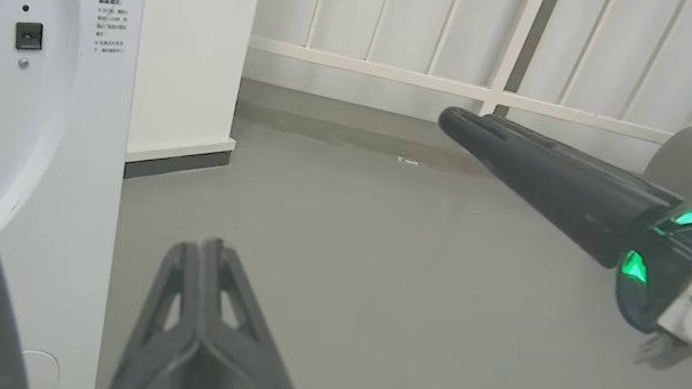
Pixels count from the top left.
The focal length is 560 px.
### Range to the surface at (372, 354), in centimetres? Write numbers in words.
ninety-seven centimetres

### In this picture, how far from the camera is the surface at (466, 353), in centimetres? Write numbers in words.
one hundred seven centimetres

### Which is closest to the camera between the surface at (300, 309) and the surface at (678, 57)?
the surface at (300, 309)

